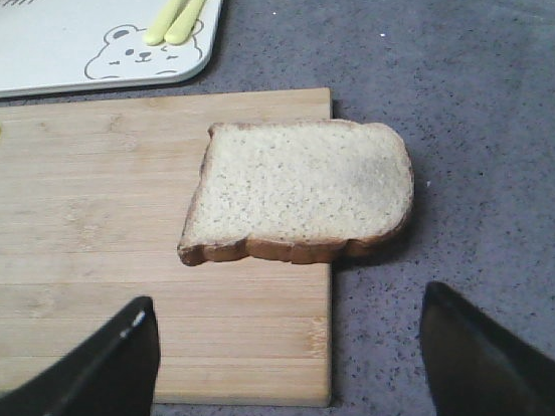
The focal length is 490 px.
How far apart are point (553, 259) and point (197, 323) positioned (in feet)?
0.68

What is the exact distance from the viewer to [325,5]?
0.49 meters

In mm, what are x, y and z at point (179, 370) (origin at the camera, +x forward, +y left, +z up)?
(262, 51, -84)

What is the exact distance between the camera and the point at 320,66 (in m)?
0.43

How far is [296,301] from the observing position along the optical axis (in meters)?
0.28

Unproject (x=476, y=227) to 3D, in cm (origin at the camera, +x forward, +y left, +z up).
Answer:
(30.8, -12.3, -1.2)

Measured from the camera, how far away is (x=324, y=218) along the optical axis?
288 mm

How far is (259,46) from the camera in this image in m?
0.46

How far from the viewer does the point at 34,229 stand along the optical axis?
1.106 ft

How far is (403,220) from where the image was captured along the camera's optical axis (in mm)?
281

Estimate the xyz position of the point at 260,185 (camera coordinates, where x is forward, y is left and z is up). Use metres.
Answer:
(0.311, 0.010, 0.014)

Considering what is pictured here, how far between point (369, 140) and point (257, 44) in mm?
200

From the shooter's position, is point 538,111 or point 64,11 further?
point 64,11

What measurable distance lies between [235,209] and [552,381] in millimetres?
239

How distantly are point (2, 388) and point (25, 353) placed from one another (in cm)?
2.0

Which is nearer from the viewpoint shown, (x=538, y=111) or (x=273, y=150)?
(x=273, y=150)

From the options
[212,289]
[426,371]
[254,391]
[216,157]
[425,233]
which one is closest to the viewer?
[426,371]

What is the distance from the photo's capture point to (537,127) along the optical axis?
35.2 cm

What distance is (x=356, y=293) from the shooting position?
0.955ft

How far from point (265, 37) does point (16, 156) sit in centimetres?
24.3

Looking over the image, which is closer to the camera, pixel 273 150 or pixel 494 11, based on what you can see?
pixel 273 150

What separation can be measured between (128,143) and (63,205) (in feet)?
0.22

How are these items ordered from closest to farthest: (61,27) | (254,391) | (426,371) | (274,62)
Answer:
(426,371), (254,391), (274,62), (61,27)
